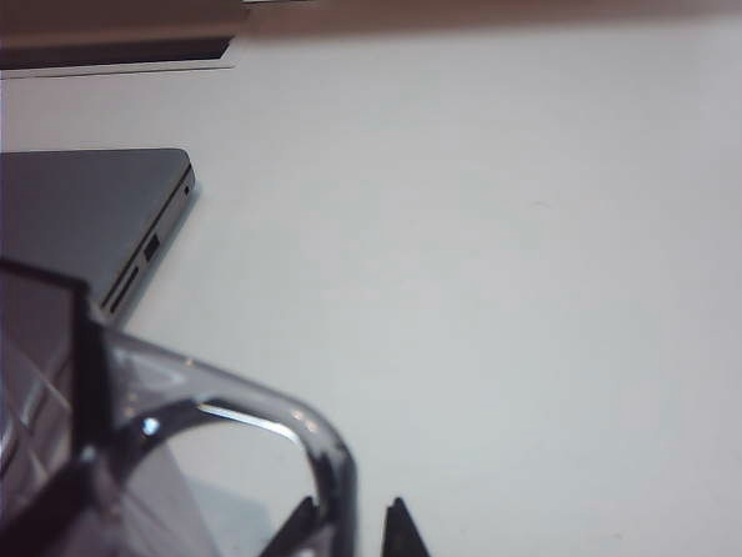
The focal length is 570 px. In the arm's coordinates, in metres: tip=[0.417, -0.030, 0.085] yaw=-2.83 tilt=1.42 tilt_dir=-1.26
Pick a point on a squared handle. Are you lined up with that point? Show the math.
Squared handle: pixel (326, 462)
Where the gripper would land if lowered vertically: below the picture
Gap right in the picture: about -0.019 m
Gap up in the picture: about 0.050 m
Picture right, in the arm's axes = (cos(yaw), sin(yaw)) = (cos(-2.83), sin(-2.83)) = (-0.952, -0.307)
Picture up, in the arm's axes = (-sin(yaw), cos(yaw)) = (0.307, -0.952)
Move = gap right * picture right + gap up * picture up = -0.019 * (-0.952, -0.307) + 0.050 * (0.307, -0.952) = (0.033, -0.042) m
Goal = tip + move = (0.417, -0.030) + (0.033, -0.042) = (0.450, -0.072) m
Length of the move = sqrt(0.033^2 + (-0.042)^2) = 0.053 m
Lined up (within 0.02 m)? 0.053 >= 0.02, so no
